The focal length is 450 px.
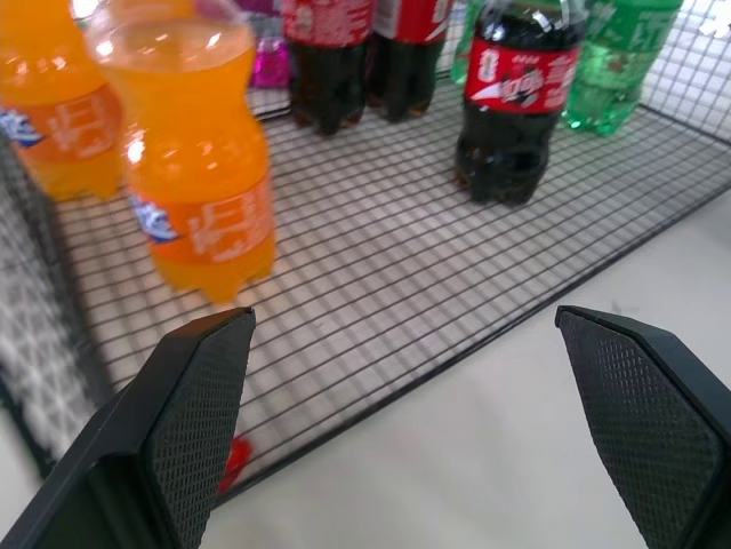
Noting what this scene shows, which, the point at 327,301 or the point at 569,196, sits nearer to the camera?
the point at 327,301

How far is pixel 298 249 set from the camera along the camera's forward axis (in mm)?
262

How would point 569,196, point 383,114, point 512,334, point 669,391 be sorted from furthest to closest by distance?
point 383,114
point 569,196
point 512,334
point 669,391

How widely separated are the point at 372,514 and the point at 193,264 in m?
0.129

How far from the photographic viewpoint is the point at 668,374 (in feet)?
0.224

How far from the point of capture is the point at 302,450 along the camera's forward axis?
7.09 inches

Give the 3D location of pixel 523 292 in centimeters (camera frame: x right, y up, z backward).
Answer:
(8.7, -0.9, -24.8)

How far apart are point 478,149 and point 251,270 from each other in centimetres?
15.5

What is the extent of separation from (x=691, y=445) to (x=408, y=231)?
222mm

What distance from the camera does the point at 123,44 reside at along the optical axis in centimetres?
14.8

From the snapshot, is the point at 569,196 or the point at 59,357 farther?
the point at 569,196

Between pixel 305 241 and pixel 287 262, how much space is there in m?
0.020

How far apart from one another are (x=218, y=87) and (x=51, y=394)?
114mm

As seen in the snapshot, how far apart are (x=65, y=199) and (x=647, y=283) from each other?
1.141 ft

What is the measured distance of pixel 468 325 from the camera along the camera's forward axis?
0.229 metres

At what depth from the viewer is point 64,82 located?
22.3 centimetres

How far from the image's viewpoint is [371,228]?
0.913ft

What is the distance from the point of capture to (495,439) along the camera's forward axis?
0.613 ft

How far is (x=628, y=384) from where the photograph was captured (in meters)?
0.077

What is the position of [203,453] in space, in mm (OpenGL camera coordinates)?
(-26, -29, -73)

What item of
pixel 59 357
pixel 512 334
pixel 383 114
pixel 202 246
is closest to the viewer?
pixel 59 357

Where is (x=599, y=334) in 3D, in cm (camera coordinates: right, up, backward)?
(4.5, -1.1, -8.7)

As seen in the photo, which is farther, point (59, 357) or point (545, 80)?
point (545, 80)
